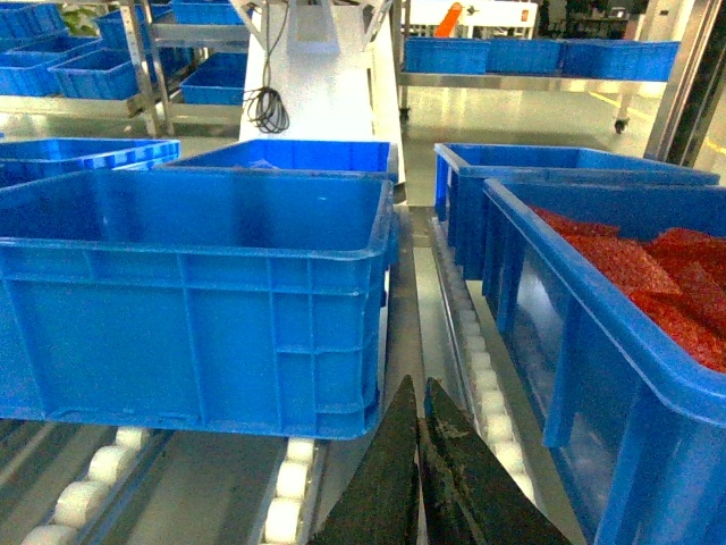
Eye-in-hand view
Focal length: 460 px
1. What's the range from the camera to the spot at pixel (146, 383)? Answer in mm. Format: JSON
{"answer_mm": 364}
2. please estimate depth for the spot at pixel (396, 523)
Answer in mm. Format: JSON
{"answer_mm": 63}
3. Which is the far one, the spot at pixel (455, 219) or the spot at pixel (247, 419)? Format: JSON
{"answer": "spot at pixel (455, 219)"}
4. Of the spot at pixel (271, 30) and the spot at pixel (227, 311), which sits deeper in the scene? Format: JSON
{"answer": "spot at pixel (271, 30)"}
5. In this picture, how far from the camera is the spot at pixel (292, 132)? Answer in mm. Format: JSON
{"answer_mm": 1344}
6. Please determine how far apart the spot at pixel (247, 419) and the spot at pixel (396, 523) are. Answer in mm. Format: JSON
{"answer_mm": 334}
